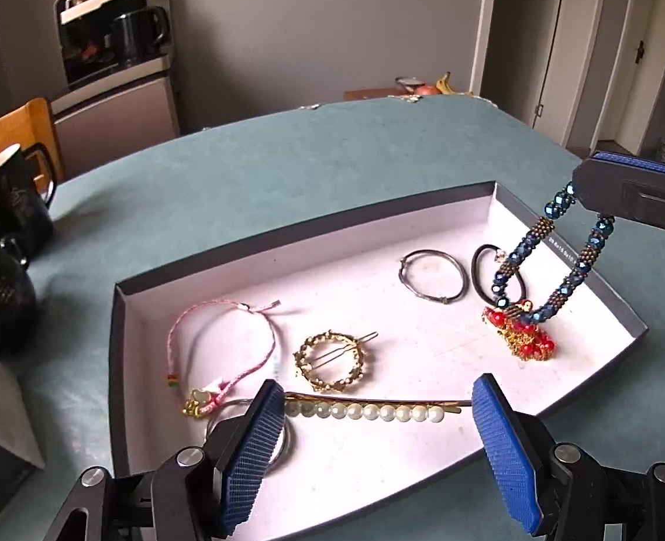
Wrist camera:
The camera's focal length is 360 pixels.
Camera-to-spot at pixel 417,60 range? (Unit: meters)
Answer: 1.351 m
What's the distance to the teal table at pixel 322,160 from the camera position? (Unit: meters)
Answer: 0.383 m
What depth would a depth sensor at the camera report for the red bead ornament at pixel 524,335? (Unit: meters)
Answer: 0.192 m
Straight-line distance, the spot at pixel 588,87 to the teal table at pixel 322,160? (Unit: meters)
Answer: 2.354 m
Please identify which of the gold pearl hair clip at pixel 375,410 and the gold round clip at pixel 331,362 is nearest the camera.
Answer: the gold pearl hair clip
